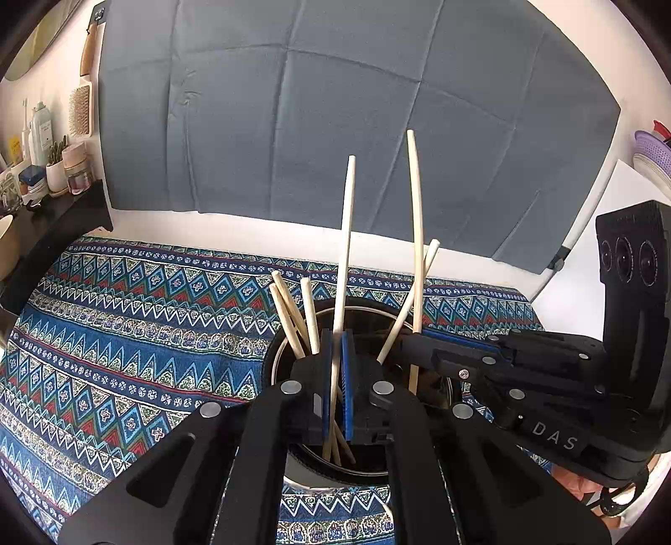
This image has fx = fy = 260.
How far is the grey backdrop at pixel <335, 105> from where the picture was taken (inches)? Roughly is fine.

about 13 inches

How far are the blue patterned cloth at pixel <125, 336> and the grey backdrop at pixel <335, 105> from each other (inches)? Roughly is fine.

about 17 inches

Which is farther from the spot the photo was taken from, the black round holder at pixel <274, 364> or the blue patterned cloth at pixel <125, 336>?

the blue patterned cloth

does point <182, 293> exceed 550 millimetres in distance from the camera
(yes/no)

no

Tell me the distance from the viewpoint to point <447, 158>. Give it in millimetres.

about 398 millimetres

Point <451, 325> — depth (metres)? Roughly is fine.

about 0.39 metres

